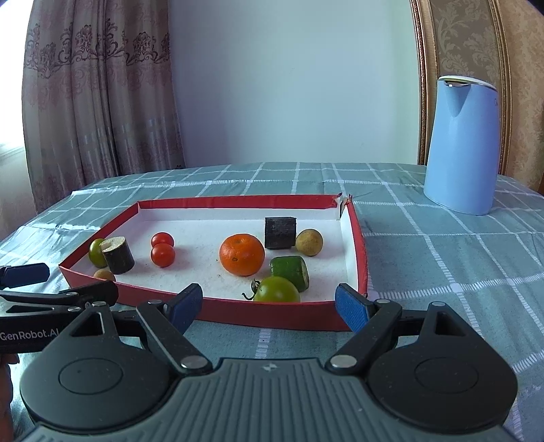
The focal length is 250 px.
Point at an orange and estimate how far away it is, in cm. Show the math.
Pixel: (240, 252)
Edges: (219, 255), (264, 255)
Size in the image = 264 - 219 = 45 px
Physical size ≈ 4.5 cm
Depth = focal length * physical size / size in the image = 250 * 4.5 / 45 = 25.0 cm
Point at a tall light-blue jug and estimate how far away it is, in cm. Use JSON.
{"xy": [465, 145], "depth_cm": 30.8}
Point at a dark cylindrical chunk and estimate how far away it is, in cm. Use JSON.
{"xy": [116, 251], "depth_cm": 24.8}
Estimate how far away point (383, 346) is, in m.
0.067
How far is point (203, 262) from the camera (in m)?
0.276
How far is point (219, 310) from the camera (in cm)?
18.3
